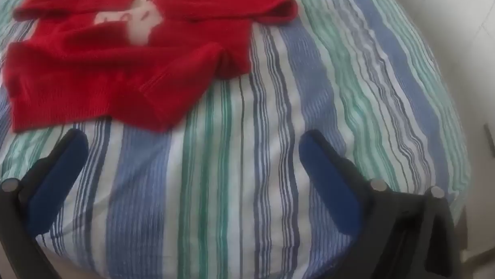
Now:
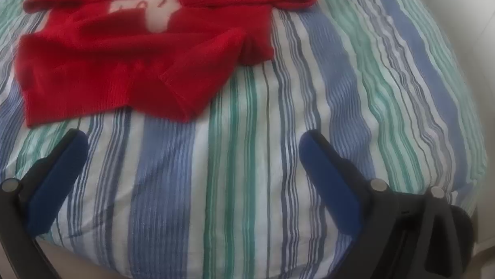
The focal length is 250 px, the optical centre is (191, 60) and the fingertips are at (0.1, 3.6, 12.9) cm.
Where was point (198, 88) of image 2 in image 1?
[175, 100]
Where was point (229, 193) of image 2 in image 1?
[202, 201]
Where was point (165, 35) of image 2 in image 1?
[146, 48]
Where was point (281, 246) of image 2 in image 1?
[254, 253]
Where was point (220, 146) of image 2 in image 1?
[195, 157]
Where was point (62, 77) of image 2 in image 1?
[47, 86]
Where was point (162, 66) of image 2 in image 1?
[142, 79]
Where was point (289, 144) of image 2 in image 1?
[263, 156]
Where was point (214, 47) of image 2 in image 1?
[192, 61]
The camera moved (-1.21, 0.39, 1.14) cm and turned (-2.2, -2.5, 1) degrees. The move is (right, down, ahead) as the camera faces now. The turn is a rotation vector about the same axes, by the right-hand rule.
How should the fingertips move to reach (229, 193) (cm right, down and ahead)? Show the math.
In image 1: (202, 201)
Lens distortion: too large to triangulate
Depth by eye: about 20.1 cm
Right of the camera: about 3.4 cm
Down from the camera: about 12.0 cm
Offset = (right, down, depth) - fingertips = (3.4, 12.0, 20.1) - (0.1, 3.6, 12.9) = (3.3, 8.4, 7.2) cm
Would closing now pinch that exact spot? no
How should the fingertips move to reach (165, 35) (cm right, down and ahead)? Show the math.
In image 1: (146, 48)
Lens distortion: small
With the camera's turn undone = (146, 48) rotated by (2.2, 2.5, -1) degrees = (157, 39)
Disparity in x = 157 - 165 = -8 px, too small to triangulate
Depth by eye: about 29.7 cm
Right of the camera = (x - centre x) * depth / focal length = (165 - 191) * 29.7 / 250 = -3.1 cm
Down from the camera = (y - centre y) * depth / focal length = (35 - 60) * 29.7 / 250 = -3.0 cm
Offset = (right, down, depth) - fingertips = (-3.1, -3.0, 29.7) - (0.1, 3.6, 12.9) = (-3.2, -6.6, 16.8) cm
Would closing now pinch that exact spot? no
